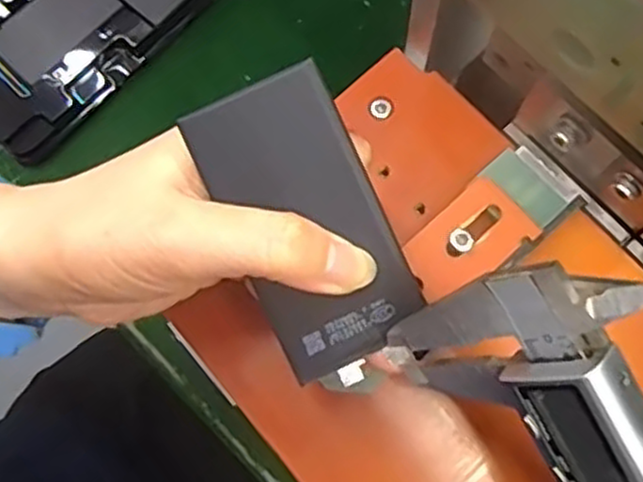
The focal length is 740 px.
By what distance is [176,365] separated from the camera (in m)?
0.386

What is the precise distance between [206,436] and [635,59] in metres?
0.382

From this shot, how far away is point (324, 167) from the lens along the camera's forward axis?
0.714ft

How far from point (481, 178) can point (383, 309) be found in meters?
0.078

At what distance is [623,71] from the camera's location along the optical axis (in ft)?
0.644

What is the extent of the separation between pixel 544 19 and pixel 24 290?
17.8 cm

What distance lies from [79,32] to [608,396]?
1.131 feet

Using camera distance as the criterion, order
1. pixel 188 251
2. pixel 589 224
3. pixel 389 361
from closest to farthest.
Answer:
pixel 188 251, pixel 389 361, pixel 589 224

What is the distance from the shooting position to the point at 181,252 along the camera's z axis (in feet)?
0.669

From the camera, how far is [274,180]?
8.58 inches

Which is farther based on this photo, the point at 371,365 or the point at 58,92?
the point at 58,92

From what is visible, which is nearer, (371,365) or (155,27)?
(371,365)

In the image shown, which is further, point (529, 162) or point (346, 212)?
point (529, 162)

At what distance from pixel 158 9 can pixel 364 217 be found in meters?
0.241

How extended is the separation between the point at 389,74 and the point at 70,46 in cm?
20.9

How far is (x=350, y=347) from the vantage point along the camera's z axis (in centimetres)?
22.5

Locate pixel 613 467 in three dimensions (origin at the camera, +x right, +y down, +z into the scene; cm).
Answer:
(6.7, 5.1, 17.7)

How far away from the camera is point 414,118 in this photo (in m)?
0.285

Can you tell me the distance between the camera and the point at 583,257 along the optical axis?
27.1 cm

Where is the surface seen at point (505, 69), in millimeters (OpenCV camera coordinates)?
(68, -64, 269)

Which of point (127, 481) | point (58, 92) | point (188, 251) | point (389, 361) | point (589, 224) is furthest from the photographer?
point (127, 481)

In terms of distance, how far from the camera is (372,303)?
22.2 cm

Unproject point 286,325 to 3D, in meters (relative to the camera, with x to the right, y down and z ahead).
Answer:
(-0.010, 0.024, 0.223)
